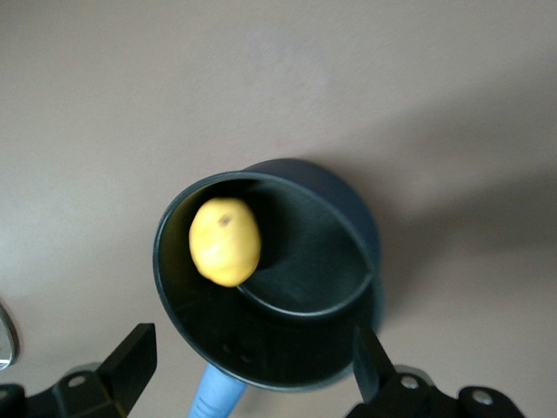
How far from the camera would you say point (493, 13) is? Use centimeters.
21.6 cm

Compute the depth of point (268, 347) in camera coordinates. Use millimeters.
286 mm

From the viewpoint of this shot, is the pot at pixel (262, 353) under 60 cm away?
Yes

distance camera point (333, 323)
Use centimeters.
29.0 cm

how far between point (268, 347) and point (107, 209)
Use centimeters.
23.4 cm

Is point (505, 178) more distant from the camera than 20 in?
No

